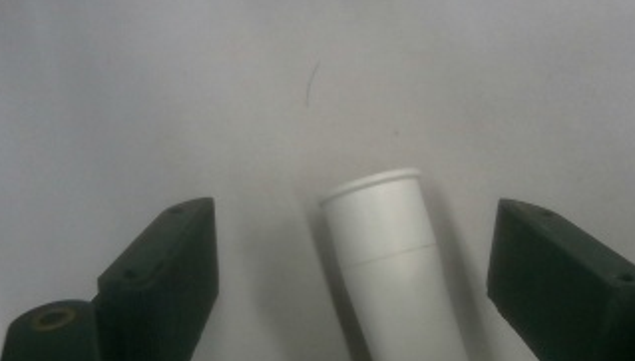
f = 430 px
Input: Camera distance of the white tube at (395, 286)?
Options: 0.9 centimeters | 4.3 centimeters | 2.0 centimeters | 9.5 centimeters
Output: 9.5 centimeters
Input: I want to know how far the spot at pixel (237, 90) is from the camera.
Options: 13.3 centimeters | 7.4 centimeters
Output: 13.3 centimeters
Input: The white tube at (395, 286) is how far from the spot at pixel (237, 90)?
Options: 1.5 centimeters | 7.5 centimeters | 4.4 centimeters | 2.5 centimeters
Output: 7.5 centimeters
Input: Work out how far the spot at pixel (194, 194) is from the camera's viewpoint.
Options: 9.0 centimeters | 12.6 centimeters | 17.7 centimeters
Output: 12.6 centimeters
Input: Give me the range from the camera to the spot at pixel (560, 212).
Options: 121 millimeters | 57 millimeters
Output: 121 millimeters
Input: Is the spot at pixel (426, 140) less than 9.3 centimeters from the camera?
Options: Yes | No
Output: No
